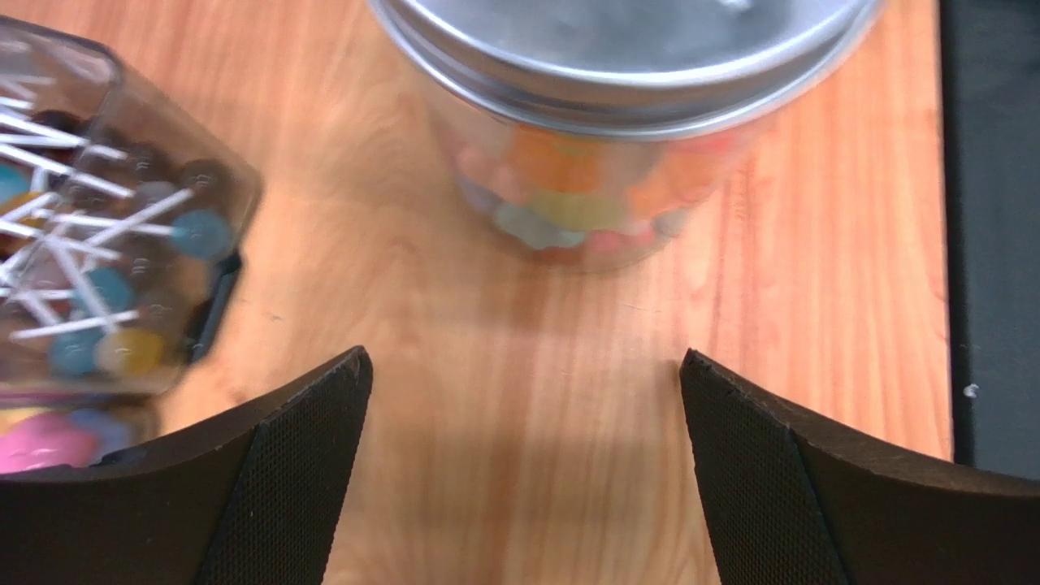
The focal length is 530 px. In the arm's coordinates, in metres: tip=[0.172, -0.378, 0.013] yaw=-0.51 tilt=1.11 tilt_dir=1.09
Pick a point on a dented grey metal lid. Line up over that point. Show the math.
Dented grey metal lid: pixel (644, 70)
Spot straight below the gripper: (526, 367)
Error right in the image ≈ 0.021 m
Error up in the image ≈ 0.031 m
Image right, in the arm's axes = (cos(yaw), sin(yaw)) = (cos(-0.51), sin(-0.51)) = (0.873, -0.488)
Image up, in the arm's axes = (-sin(yaw), cos(yaw)) = (0.488, 0.873)
Move = error right × image right + error up × image up = 0.021 × (0.873, -0.488) + 0.031 × (0.488, 0.873) = (0.033, 0.017) m
Goal = tip + move = (0.172, -0.378) + (0.033, 0.017) = (0.205, -0.361) m
Length of the move = √(0.033² + 0.017²) = 0.037 m
Lined up before the move (within 0.02 m)? 0.037 ≥ 0.02, so no
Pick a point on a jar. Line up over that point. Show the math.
Jar: pixel (604, 100)
Spot straight below the gripper: (526, 367)
Error right in the image ≈ 0.017 m
Error up in the image ≈ 0.030 m
Image right, in the arm's axes = (cos(yaw), sin(yaw)) = (cos(-0.51), sin(-0.51)) = (0.873, -0.488)
Image up, in the arm's axes = (-sin(yaw), cos(yaw)) = (0.488, 0.873)
Move = error right × image right + error up × image up = 0.017 × (0.873, -0.488) + 0.030 × (0.488, 0.873) = (0.029, 0.018) m
Goal = tip + move = (0.172, -0.378) + (0.029, 0.018) = (0.201, -0.360) m
Length of the move = √(0.029² + 0.018²) = 0.034 m
Lined up before the move (within 0.02 m)? 0.034 ≥ 0.02, so no
